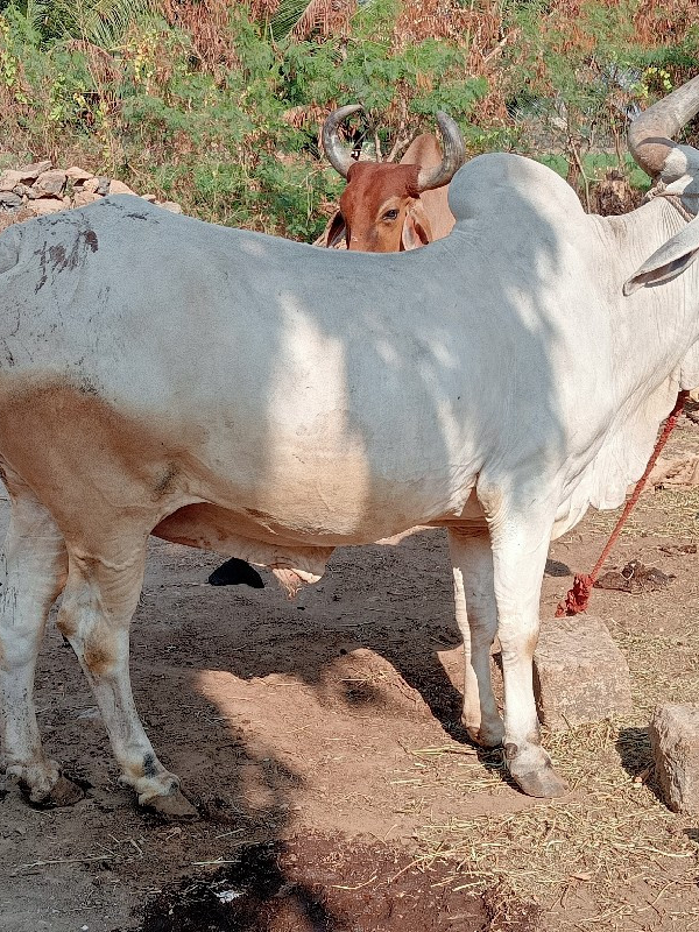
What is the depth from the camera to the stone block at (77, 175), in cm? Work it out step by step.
Opposite edges: (65, 176), (94, 176)
True size parallel to the image plane ≈ 32.4 cm
Size in the image = 94 − 65 = 29 px
Focal length ≈ 1130 px
Depth = focal length × true size ÷ size in the image = 1130 × 32.4 ÷ 29 = 1262.5 cm
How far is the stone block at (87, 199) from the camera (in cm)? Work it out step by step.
Opposite edges: (73, 201), (100, 195)
True size parallel to the image plane ≈ 31.3 cm
Size in the image = √((100 − 73)² + (201 − 195)²) = 28 px
Depth = focal length × true size ÷ size in the image = 1130 × 31.3 ÷ 28 = 1263.2 cm
